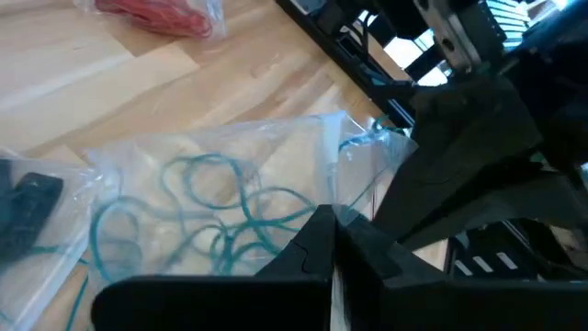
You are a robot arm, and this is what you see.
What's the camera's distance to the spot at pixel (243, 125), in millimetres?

334 millimetres

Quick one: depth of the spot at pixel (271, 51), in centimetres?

42.2 centimetres

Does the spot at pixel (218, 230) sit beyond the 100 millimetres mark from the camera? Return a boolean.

True

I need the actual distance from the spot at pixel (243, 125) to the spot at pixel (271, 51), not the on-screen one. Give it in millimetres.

149 millimetres

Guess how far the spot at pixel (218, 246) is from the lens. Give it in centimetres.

26.1 centimetres

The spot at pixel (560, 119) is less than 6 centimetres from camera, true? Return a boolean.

False

